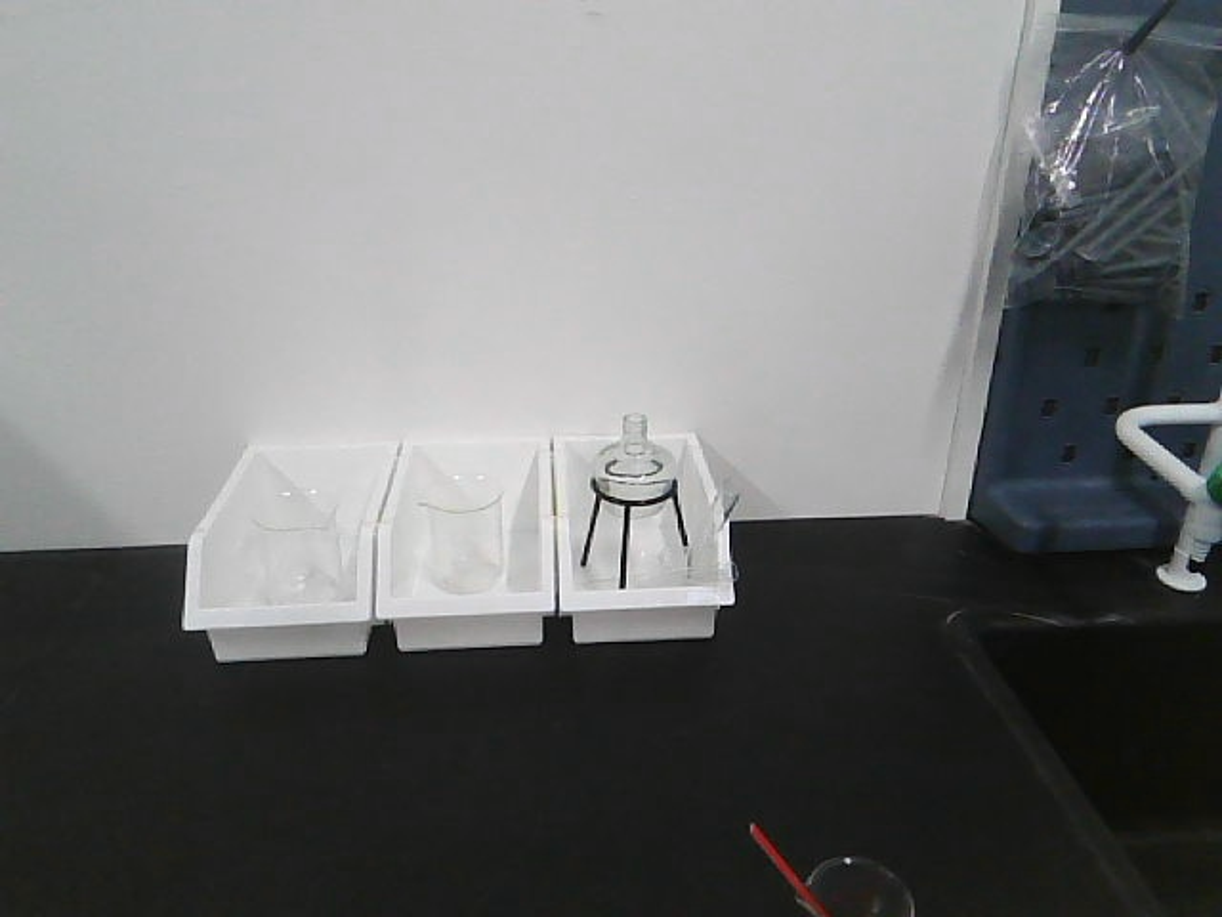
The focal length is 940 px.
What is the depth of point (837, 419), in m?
1.017
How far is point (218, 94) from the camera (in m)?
0.847
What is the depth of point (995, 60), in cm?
88.4
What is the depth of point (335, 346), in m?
0.944
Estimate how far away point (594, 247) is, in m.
0.926
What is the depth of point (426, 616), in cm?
81.5
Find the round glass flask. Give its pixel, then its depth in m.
(632, 478), 0.875 m
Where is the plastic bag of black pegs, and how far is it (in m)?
(1121, 119), 0.861 m
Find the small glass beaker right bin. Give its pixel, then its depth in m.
(709, 562), 0.840 m
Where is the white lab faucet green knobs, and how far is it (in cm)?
(1173, 472), 77.1 cm
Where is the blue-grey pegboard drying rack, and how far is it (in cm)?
(1054, 474), 104.9 cm
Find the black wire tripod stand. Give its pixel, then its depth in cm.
(627, 505), 86.7 cm
